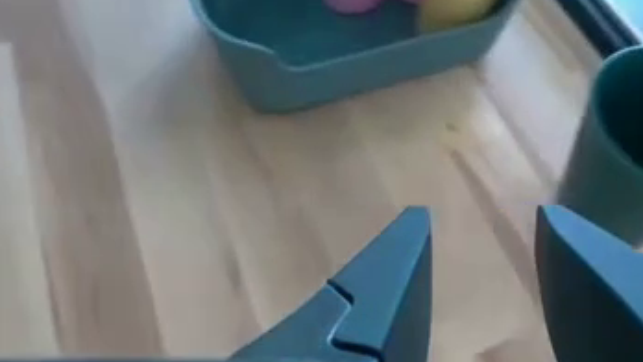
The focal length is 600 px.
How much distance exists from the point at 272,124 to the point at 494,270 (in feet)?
0.517

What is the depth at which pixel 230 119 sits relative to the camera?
376 millimetres

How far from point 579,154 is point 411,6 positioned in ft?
0.629

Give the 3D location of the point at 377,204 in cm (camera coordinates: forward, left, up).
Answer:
(34.4, -3.3, -1.3)

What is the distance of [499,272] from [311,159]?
0.126 m

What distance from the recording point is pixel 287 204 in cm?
34.7

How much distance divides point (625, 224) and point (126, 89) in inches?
11.75

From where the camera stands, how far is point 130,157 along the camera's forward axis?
36.5 cm

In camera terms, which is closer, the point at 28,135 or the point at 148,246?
the point at 148,246

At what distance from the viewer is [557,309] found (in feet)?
0.293

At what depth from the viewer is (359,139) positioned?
14.42 inches

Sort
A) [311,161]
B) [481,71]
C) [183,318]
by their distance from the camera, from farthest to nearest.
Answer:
[481,71] > [311,161] > [183,318]

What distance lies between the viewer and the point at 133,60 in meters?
0.401

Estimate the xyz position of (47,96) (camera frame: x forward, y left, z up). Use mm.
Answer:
(388, 160, 52)

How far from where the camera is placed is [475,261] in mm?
325

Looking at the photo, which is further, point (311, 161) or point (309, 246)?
point (311, 161)

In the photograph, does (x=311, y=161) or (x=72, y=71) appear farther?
(x=72, y=71)

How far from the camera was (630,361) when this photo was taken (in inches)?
2.53

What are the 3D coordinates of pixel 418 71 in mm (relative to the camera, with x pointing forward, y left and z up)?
(373, -62, 70)

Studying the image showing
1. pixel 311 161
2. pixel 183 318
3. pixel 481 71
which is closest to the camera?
pixel 183 318

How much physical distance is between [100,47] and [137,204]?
4.73 inches

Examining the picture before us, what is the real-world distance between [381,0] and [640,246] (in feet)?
0.780

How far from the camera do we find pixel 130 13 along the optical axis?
421 mm
